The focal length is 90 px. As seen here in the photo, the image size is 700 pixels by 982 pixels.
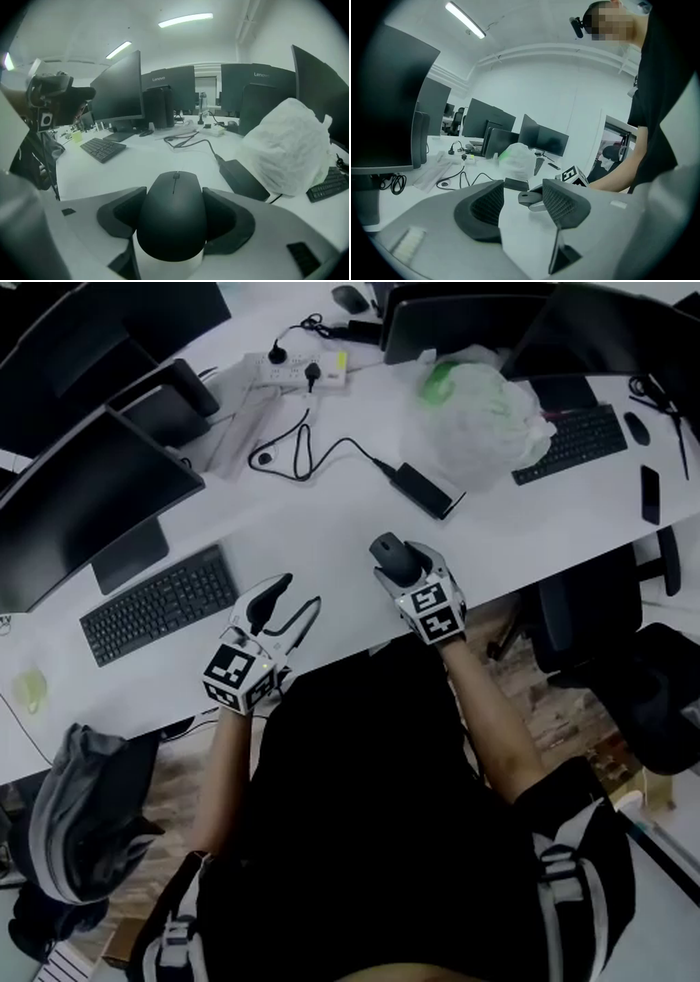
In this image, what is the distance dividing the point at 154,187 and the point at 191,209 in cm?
5.6

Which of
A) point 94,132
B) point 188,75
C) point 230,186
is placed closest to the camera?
point 230,186

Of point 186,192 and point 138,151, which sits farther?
point 138,151

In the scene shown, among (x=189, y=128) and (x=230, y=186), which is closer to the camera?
(x=230, y=186)

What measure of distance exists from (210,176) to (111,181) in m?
0.270

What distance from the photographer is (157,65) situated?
2.764 m

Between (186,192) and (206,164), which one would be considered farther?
(206,164)

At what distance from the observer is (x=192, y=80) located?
1.854 ft

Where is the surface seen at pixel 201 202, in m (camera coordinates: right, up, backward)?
(0.030, -0.071, -0.085)

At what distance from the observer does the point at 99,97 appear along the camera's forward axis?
461 millimetres

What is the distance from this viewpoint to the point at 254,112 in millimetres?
315

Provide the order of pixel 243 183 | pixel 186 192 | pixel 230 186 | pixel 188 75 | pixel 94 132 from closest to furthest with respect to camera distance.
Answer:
pixel 186 192 → pixel 243 183 → pixel 230 186 → pixel 188 75 → pixel 94 132

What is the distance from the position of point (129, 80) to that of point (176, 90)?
35.6cm

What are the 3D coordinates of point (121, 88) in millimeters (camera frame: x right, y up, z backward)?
(-265, 261, -376)

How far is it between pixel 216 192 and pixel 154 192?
0.241ft

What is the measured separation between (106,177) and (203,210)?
279 millimetres

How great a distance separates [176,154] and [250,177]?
0.230m

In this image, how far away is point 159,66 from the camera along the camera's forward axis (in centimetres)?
276.8

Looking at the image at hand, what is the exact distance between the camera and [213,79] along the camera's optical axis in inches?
107.48

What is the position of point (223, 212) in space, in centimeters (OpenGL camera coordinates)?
(4.2, -6.2, -5.7)

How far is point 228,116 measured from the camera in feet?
7.270

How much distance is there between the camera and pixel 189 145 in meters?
0.333

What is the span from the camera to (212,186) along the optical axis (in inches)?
7.07
